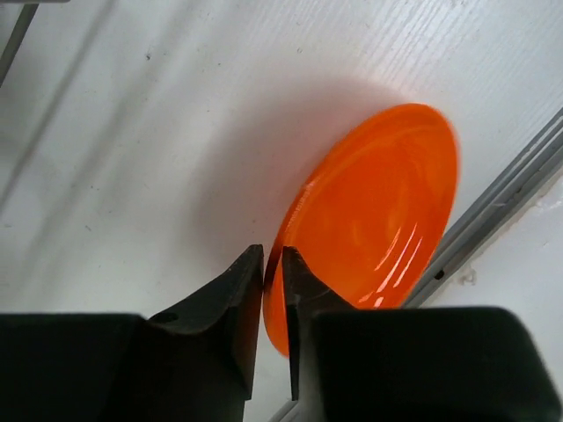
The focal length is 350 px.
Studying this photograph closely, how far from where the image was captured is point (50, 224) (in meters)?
0.205

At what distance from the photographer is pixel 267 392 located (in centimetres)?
31.7

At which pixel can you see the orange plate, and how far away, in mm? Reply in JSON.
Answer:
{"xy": [378, 212], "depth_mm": 210}

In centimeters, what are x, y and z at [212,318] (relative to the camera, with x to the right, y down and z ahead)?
(-1.5, 2.2, 7.3)

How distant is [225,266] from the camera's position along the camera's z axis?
23.5cm

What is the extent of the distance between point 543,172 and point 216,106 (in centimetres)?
21.3

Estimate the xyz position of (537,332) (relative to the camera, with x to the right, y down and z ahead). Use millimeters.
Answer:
(228, 105, 306)

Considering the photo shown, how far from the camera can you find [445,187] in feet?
0.671

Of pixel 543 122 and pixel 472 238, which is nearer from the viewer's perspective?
pixel 543 122

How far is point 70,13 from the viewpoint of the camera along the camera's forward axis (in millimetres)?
152

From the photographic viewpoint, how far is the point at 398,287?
0.230 metres

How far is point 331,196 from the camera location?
193 millimetres

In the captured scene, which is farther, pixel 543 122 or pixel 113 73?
pixel 543 122

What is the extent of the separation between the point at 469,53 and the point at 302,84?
0.090 m

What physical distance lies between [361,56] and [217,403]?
167 millimetres

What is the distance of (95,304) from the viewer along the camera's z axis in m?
0.241

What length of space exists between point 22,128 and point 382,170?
192 mm

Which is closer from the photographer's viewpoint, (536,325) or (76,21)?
(76,21)
